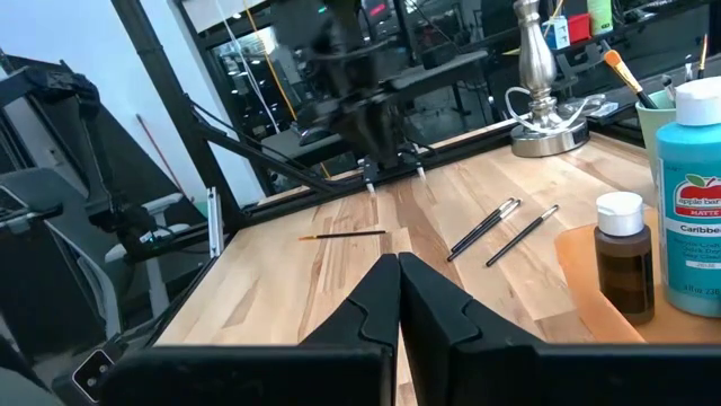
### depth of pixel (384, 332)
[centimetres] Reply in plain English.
In this image, the depth of pixel (384, 332) is roughly 6 cm.

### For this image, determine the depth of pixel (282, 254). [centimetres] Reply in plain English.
The distance between the lens and pixel (282, 254) is 61 cm.

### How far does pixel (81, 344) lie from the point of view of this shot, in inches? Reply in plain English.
In camera coordinates, pixel (81, 344) has a depth of 90 in.

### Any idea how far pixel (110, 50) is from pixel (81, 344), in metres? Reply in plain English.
Measured point to point, pixel (110, 50) and pixel (81, 344) are 2.30 m apart.

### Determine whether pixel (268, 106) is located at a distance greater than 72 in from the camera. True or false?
True

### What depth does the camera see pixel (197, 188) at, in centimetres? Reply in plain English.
From the lens, pixel (197, 188) is about 343 cm away.

